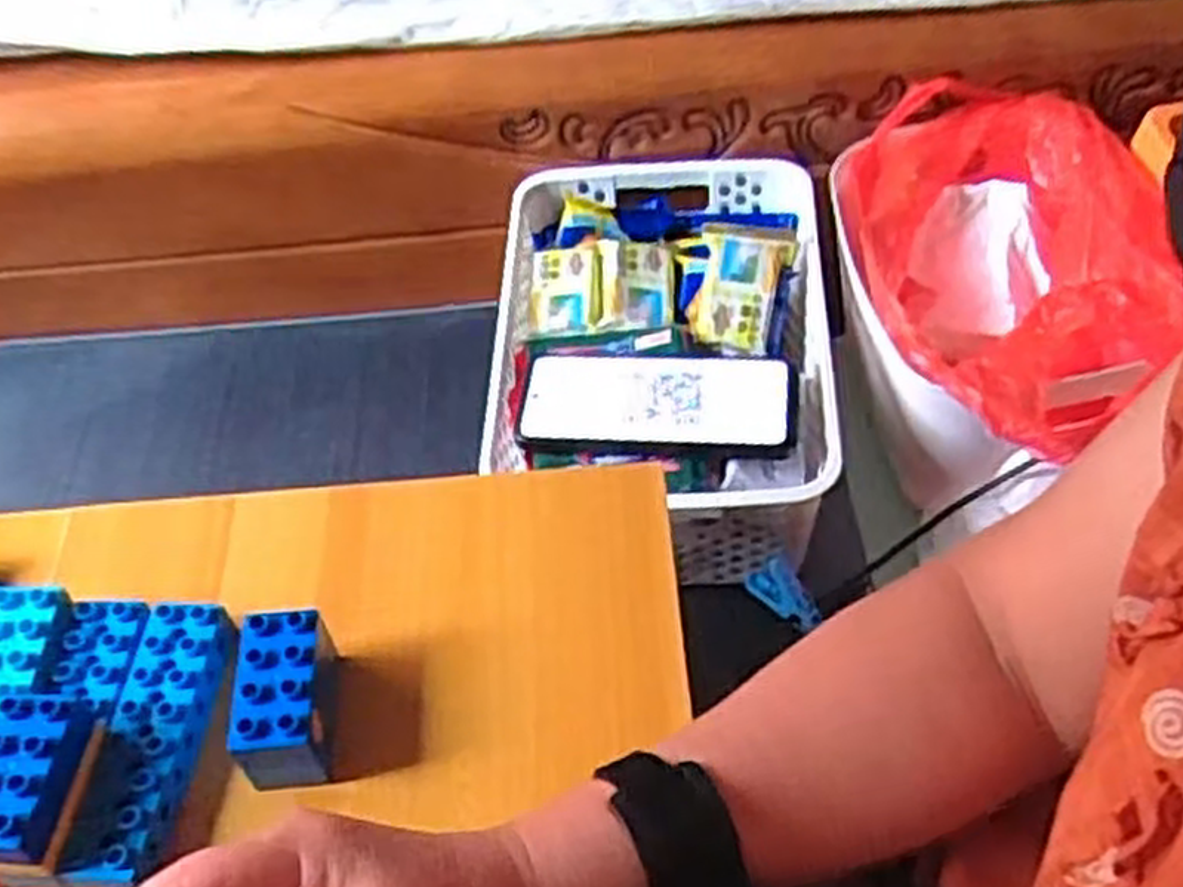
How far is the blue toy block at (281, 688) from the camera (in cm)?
47.1
